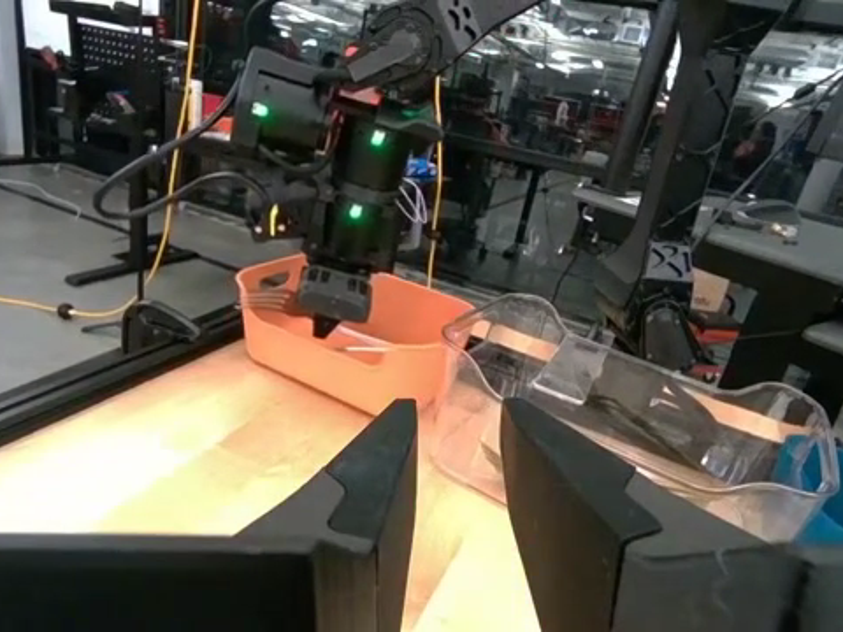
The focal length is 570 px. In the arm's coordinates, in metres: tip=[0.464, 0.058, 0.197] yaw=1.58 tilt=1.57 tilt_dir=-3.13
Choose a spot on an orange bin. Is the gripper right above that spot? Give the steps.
Orange bin: at (385, 360)
Going straight down, the gripper lands: below the picture
Error right in the picture ≈ 0.001 m
Error up in the picture ≈ 0.317 m
Picture right, in the arm's axes = (cos(yaw), sin(yaw)) = (cos(1.58), sin(1.58)) = (-0.009, 1.000)
Picture up, in the arm's axes = (-sin(yaw), cos(yaw)) = (-1.000, -0.009)
Move = error right · picture right + error up · picture up = 0.001 · (-0.009, 1.000) + 0.317 · (-1.000, -0.009) = (-0.317, -0.002) m
Target = tip + move = (0.464, 0.058) + (-0.317, -0.002) = (0.147, 0.056) m
Length of the move = √((-0.317)² + (-0.002)²) = 0.317 m
Lined up (within 0.02 m)? 0.317 ≥ 0.02, so no
